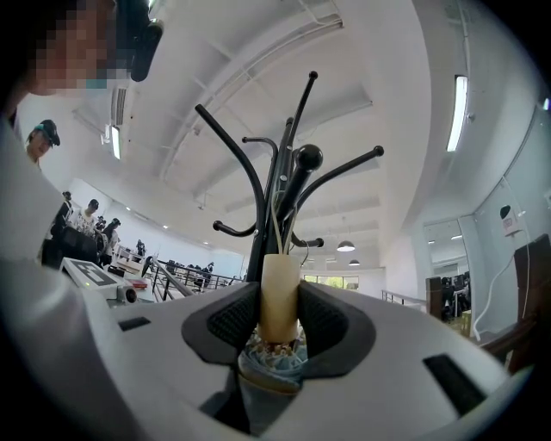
Query: Range to pixel 323,111 (metres)?
Result: 1.69
Query: Pixel 281,312 is how far from the camera (metres)?
Result: 0.09
Query: How far is pixel 357,128 from where the picture was taken (metres)?
Result: 1.81
